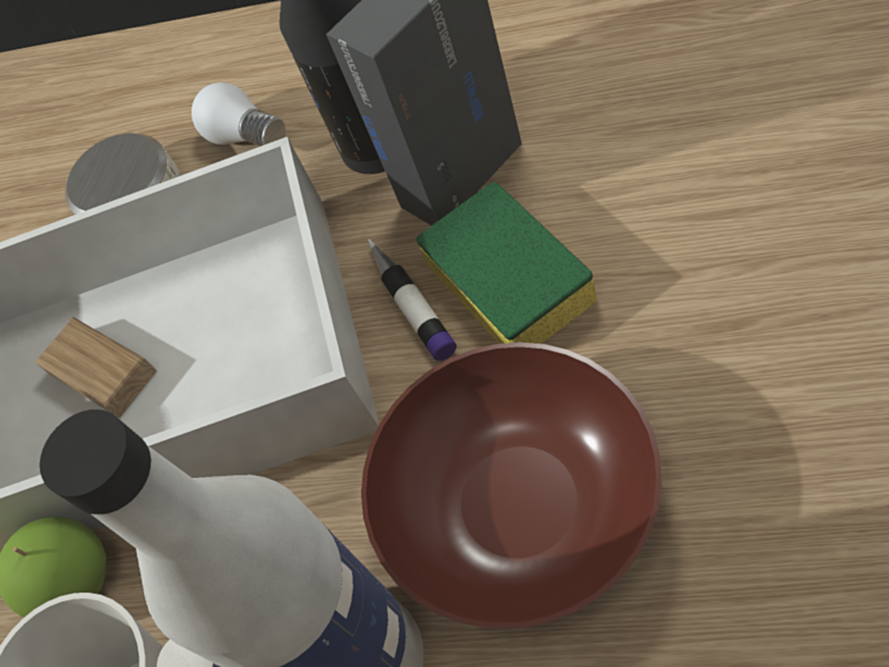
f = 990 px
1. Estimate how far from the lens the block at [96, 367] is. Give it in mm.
687 mm
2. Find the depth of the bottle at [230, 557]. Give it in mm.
373 mm
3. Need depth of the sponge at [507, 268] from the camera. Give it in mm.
640 mm
